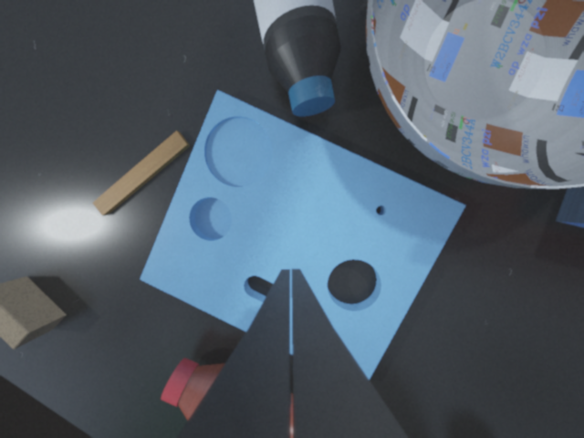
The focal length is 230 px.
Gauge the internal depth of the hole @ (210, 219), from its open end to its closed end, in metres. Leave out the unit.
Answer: 0.010
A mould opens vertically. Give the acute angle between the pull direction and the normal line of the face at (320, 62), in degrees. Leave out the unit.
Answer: 41
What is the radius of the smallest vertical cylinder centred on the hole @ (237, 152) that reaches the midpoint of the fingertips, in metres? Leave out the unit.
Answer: 0.093
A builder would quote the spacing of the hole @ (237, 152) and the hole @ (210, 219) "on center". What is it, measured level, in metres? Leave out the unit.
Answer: 0.058
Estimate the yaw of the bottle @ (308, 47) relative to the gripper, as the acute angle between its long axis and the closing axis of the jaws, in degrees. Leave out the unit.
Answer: 78
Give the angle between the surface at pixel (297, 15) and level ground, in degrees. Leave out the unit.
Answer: 2
